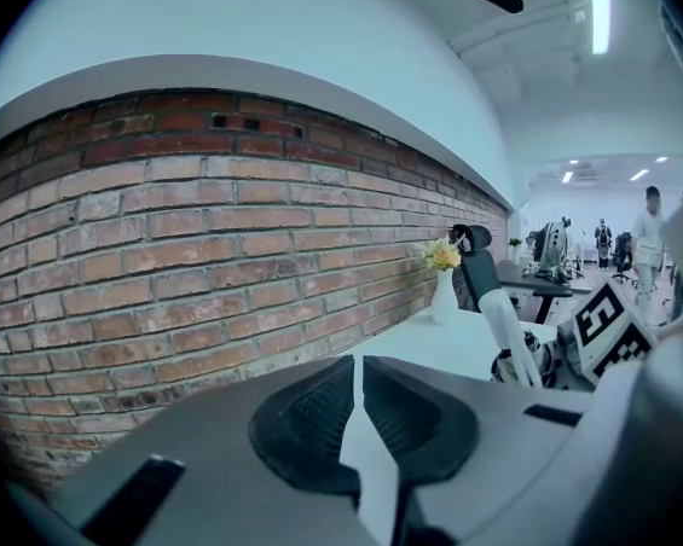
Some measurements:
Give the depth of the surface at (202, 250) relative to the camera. Its depth is about 32.5 cm.
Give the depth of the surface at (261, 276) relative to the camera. Its depth is about 39.6 cm.
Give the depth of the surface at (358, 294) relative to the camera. Its depth is about 54.9 cm.
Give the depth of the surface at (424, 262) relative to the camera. Its depth is about 73.5 cm.
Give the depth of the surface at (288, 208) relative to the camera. Its depth is about 41.4 cm.
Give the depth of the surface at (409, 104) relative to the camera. Its depth is about 42.9 cm.
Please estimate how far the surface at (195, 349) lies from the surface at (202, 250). roughly 21.0 cm
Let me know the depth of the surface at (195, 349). I'd estimate 32.2 cm.
